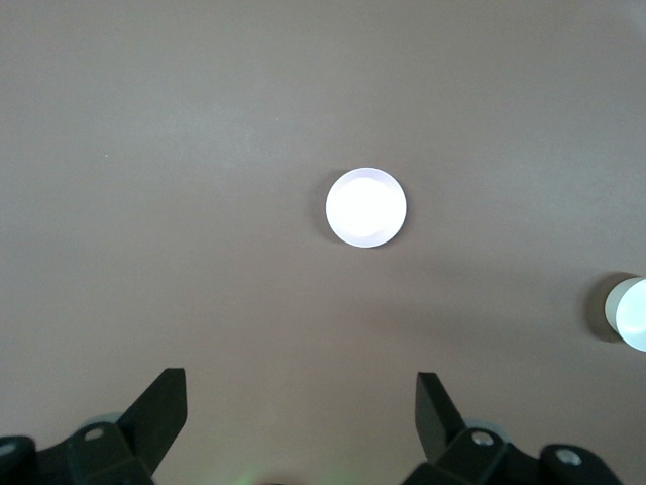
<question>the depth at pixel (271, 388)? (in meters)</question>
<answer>The distance from the camera to pixel (271, 388) is 0.675 m.</answer>
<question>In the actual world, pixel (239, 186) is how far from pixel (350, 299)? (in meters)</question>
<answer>Pixel (239, 186) and pixel (350, 299) are 0.261 m apart.</answer>
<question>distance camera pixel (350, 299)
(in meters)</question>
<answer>The distance from the camera to pixel (350, 299) is 0.653 m.</answer>
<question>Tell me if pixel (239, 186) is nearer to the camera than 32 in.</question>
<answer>yes</answer>
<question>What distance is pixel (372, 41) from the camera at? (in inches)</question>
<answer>Pixel (372, 41) sits 23.9 in from the camera.</answer>
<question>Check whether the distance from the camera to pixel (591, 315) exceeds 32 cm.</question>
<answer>yes</answer>
